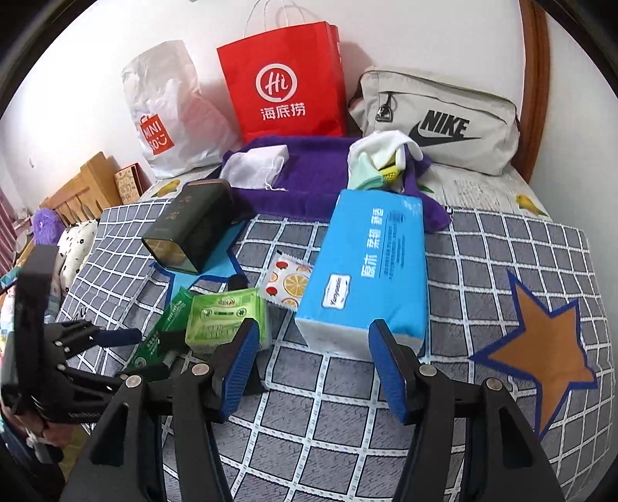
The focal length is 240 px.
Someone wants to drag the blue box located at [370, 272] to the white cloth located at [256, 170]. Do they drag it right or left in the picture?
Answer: left
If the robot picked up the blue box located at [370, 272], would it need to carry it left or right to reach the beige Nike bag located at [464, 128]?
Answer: right
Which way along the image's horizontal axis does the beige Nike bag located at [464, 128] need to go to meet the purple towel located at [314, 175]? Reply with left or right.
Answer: left
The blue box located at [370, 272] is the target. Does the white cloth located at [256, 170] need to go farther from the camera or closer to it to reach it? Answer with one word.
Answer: closer
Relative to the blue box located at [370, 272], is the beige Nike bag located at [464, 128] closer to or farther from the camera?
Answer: farther
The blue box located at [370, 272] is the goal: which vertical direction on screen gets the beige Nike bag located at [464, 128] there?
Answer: down
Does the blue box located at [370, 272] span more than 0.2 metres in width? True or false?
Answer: false
